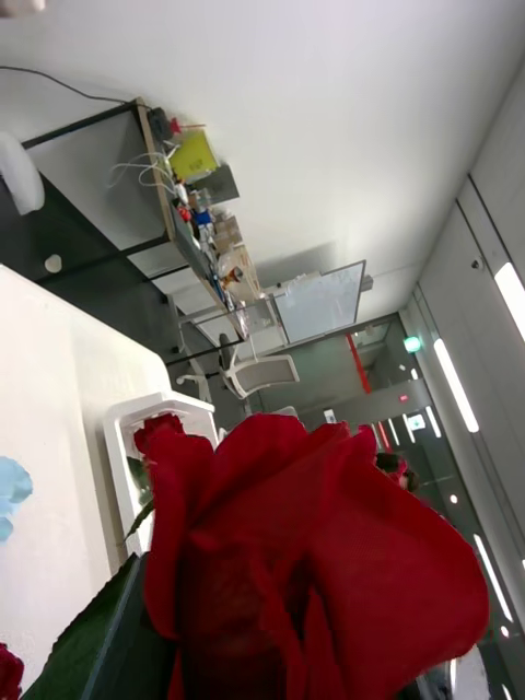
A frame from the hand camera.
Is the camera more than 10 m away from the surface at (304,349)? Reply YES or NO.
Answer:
NO
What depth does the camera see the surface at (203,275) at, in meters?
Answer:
approximately 2.153 m
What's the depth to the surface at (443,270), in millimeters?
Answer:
approximately 4433 mm
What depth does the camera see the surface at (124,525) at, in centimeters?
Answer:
approximately 57.6 cm
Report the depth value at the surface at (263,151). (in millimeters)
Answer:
approximately 2466 mm
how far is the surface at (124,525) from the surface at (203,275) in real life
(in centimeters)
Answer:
approximately 169.5 cm
